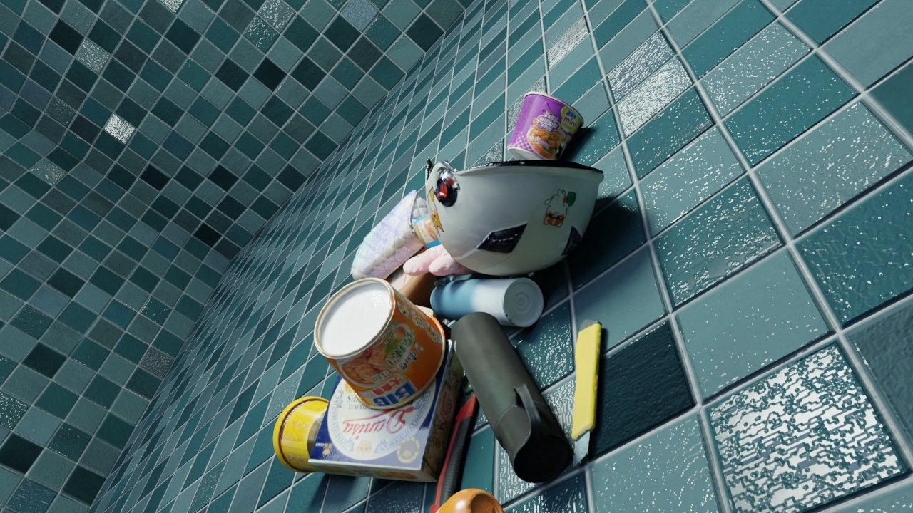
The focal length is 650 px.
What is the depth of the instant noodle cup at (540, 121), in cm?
108.5
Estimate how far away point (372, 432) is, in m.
0.85
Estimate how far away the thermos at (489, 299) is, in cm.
92.8
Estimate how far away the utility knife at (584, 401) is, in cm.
68.2
